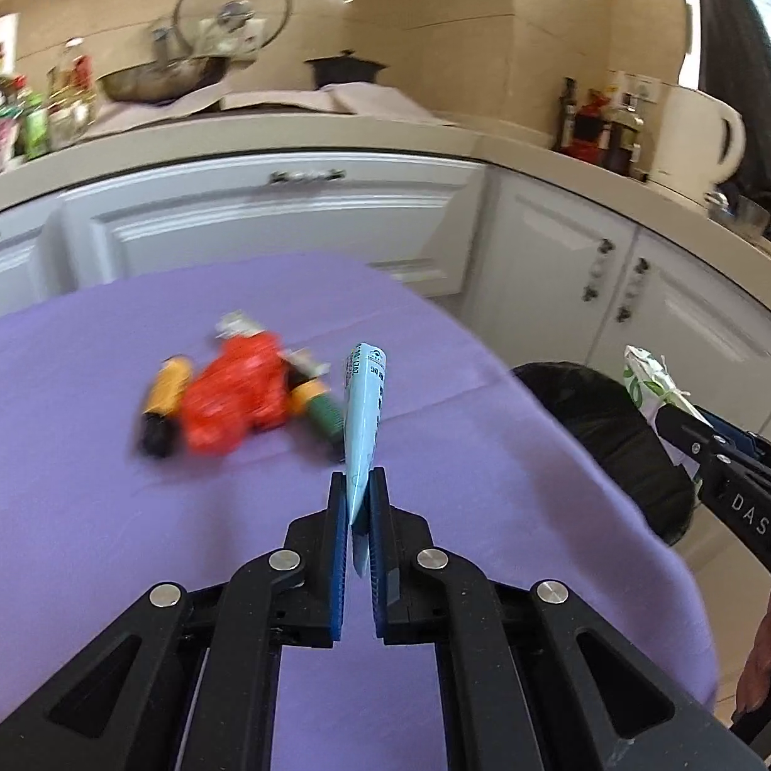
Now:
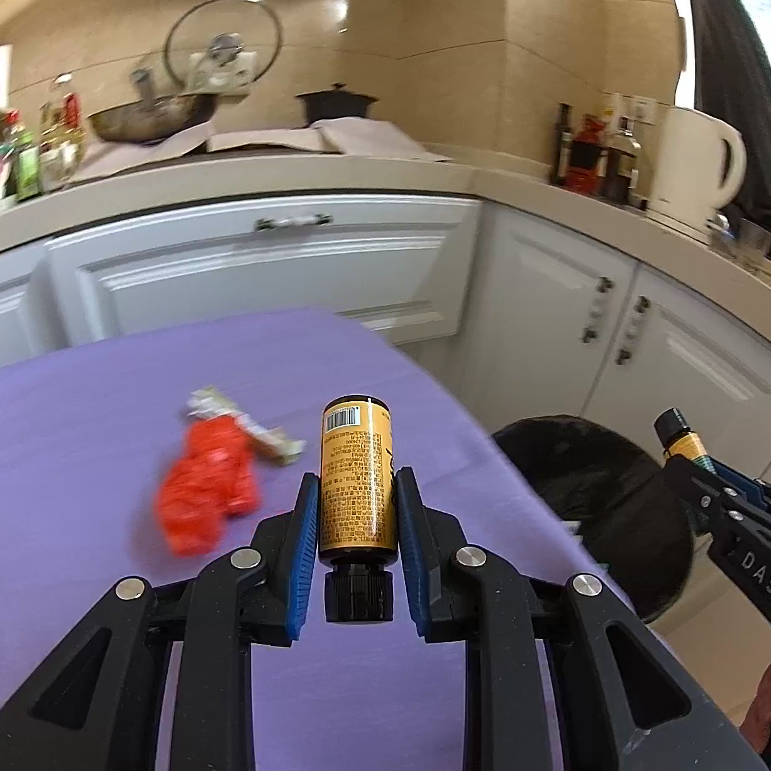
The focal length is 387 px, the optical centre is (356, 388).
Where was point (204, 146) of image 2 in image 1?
[217, 105]
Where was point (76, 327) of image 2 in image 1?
[87, 276]
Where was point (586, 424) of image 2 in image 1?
[589, 372]
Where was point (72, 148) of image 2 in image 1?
[84, 107]
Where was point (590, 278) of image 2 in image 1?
[592, 240]
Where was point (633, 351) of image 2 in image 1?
[633, 310]
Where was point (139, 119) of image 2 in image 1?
[152, 79]
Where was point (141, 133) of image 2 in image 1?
[153, 93]
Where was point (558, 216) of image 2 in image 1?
[562, 180]
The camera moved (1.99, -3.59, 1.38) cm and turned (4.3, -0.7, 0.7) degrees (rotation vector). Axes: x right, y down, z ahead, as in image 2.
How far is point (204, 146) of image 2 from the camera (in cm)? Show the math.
In image 1: (217, 105)
Lens distortion: too large to triangulate
Depth by eye ≈ 52.7 cm
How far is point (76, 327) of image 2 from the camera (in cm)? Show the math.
In image 1: (87, 276)
Lens distortion: too large to triangulate
Depth by eye ≈ 48.5 cm
